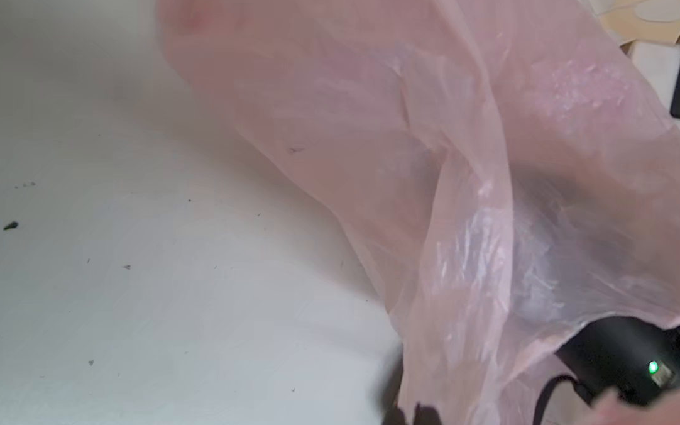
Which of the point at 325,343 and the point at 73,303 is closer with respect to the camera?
the point at 73,303

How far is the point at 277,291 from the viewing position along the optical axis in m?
0.287

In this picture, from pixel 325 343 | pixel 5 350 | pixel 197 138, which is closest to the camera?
pixel 5 350

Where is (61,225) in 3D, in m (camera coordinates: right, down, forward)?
(-0.128, 0.005, 0.225)

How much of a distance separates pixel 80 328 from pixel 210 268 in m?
0.063

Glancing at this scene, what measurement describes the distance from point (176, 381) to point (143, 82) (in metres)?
0.152

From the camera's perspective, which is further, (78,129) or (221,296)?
(221,296)

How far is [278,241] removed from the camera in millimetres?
287

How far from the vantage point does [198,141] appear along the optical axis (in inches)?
10.27

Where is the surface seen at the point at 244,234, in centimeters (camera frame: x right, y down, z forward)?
(-5.6, 1.2, 27.5)

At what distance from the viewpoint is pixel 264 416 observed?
280 millimetres

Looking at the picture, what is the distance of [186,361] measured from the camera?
10.03 inches

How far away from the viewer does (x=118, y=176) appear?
238 mm

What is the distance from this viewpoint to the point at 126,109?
0.241 meters

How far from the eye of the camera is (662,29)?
0.612m

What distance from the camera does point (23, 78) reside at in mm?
218

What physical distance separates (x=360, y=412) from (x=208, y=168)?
0.197 metres

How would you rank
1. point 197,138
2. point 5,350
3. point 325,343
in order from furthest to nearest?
point 325,343 > point 197,138 > point 5,350

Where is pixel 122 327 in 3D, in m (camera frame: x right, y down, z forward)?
(-0.107, 0.054, 0.238)

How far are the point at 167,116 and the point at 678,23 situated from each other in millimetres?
769

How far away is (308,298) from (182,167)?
0.112 meters

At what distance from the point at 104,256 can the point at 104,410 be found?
0.070m

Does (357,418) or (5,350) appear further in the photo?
(357,418)
